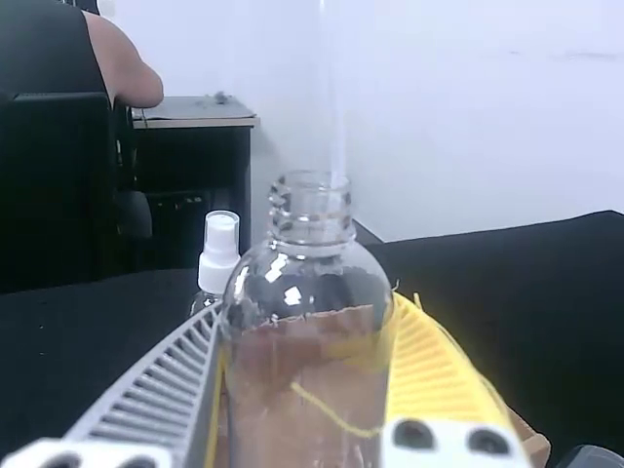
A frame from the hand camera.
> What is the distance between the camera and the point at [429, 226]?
about 1.231 meters
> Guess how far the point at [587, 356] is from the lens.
about 0.374 meters
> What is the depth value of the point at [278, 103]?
about 1.967 meters
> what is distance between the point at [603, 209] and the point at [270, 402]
about 0.843 meters
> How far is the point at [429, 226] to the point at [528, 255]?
about 0.684 meters
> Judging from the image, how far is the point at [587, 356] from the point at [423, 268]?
about 0.178 meters
